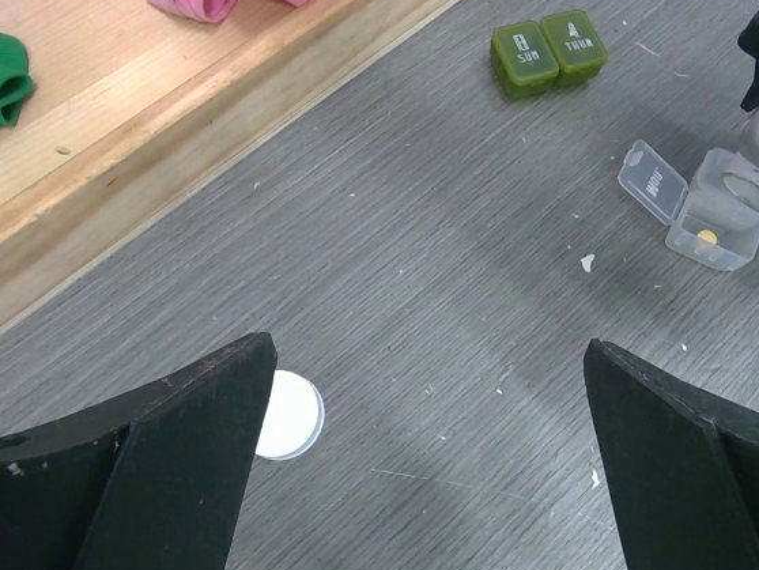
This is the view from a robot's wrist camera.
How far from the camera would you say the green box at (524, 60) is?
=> About 29.4 cm
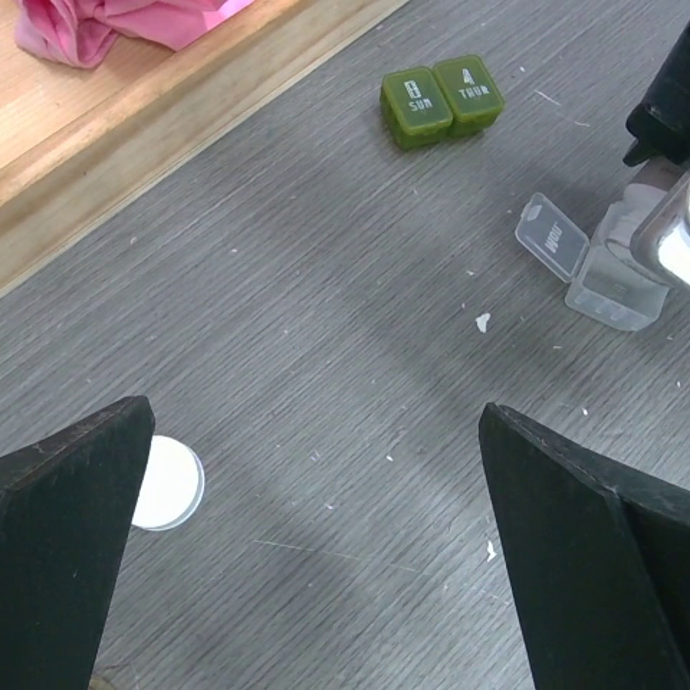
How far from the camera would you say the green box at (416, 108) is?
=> About 29.4 cm
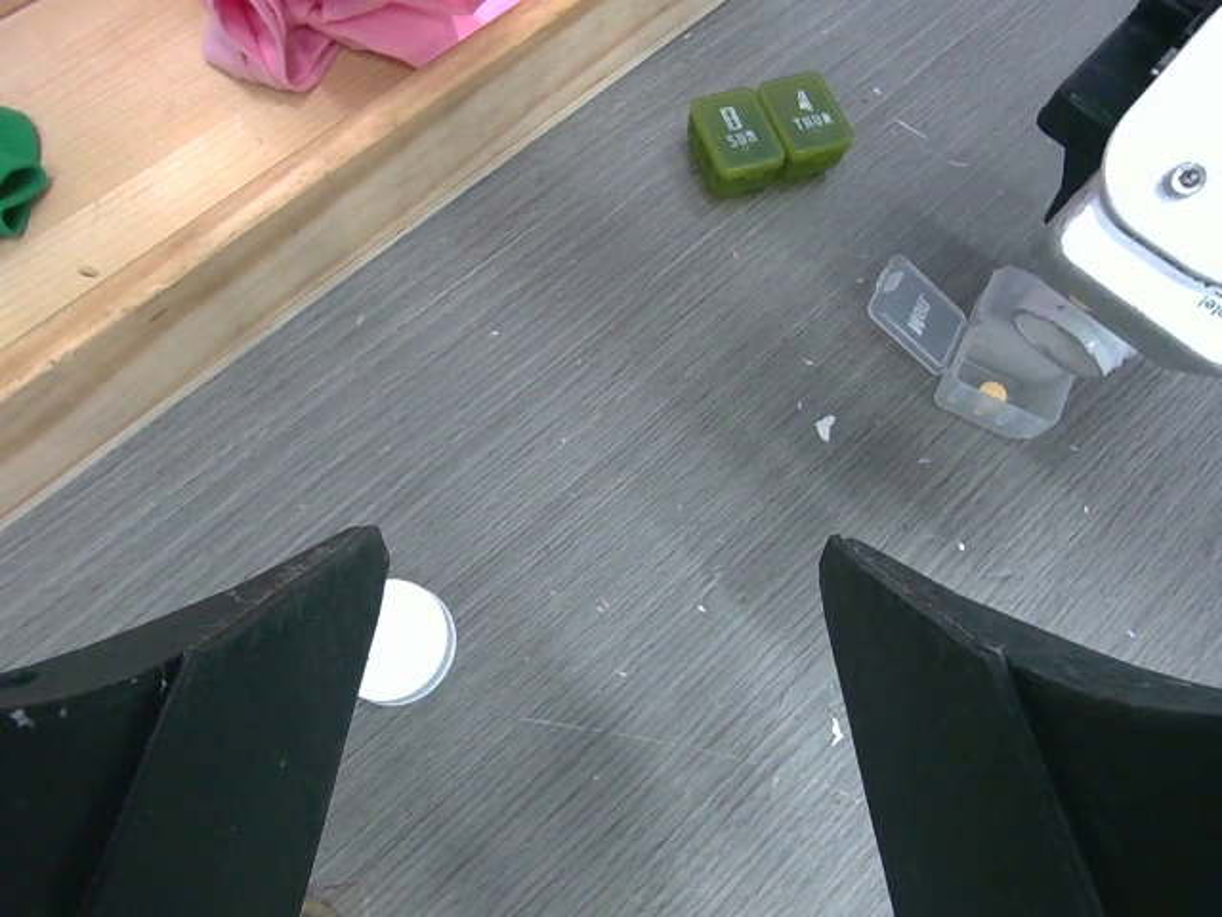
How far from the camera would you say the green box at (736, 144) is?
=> About 29.4 cm
